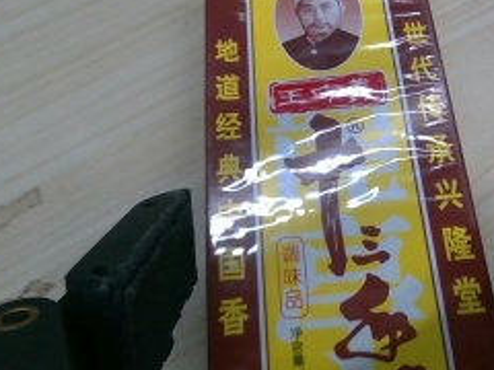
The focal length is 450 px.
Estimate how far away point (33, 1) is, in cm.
15.6
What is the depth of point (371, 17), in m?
0.114
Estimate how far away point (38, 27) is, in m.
0.152
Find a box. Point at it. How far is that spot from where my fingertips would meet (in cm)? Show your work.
Where the fingertips would meet: at (347, 219), depth ~ 11.4 cm
Box: at (355, 327), depth ~ 9.1 cm
Forward = object depth - fingertip depth = 9.1 - 11.4 = -2.3 cm
Right of the fingertips ~ 0.0 cm
Down from the fingertips ~ 2.1 cm
Total distance = sqrt(forward**2 + right**2 + down**2) = sqrt((-2.3)**2 + 0.0**2 + 2.1**2) = 3.1 cm
